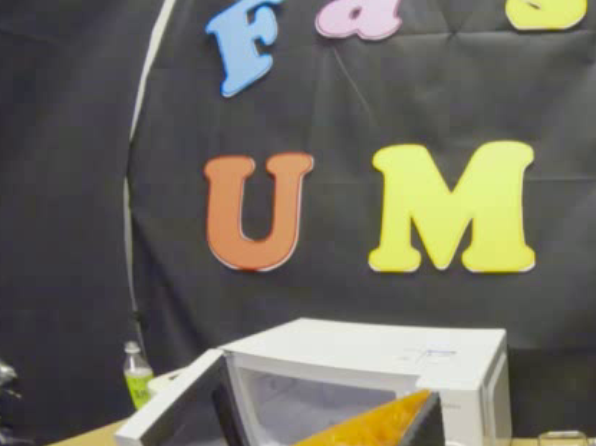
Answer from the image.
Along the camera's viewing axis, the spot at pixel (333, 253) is 93.4 centimeters out.
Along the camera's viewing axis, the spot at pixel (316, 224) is 95.4 centimeters out.
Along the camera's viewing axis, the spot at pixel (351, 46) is 93.6 centimeters out.
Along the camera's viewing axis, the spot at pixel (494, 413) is 52.9 centimeters out.
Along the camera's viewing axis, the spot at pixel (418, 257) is 82.9 centimeters out.
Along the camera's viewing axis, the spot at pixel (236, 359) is 67.2 centimeters out.
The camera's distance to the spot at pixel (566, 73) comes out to 68.0 centimeters.
